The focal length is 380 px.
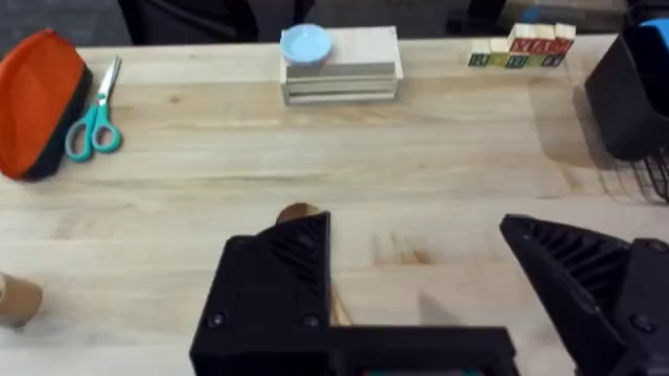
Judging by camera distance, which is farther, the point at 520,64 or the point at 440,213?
the point at 520,64

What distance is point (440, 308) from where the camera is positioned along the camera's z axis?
0.468 meters

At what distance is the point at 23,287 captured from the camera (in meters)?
0.459

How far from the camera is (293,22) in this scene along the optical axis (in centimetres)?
111.9

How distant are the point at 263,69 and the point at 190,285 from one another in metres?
0.372

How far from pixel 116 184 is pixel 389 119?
41.8 centimetres

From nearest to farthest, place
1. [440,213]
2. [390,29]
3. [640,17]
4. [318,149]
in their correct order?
[440,213] → [318,149] → [390,29] → [640,17]

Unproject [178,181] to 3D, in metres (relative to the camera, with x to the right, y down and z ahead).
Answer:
(-0.223, -0.015, 0.554)

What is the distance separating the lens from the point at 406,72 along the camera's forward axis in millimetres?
639

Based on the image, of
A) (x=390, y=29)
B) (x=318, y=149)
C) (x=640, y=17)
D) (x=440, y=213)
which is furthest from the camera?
(x=640, y=17)

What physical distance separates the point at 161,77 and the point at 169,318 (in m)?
0.400

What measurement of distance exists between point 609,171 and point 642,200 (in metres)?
0.054

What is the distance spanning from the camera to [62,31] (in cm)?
202.6

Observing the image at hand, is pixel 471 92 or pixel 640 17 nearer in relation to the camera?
pixel 471 92

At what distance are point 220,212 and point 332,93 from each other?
254 mm

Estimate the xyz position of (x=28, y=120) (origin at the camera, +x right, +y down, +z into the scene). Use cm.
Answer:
(-43.1, -10.2, 54.2)

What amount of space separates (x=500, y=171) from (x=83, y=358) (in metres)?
0.593

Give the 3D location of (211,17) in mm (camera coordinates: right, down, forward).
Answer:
(-325, -475, 1034)

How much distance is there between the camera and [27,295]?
1.514 feet

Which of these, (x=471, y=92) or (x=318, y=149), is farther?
(x=471, y=92)

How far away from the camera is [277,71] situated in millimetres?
645

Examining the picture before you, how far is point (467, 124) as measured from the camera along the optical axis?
58.8cm

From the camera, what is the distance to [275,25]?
3.864 feet
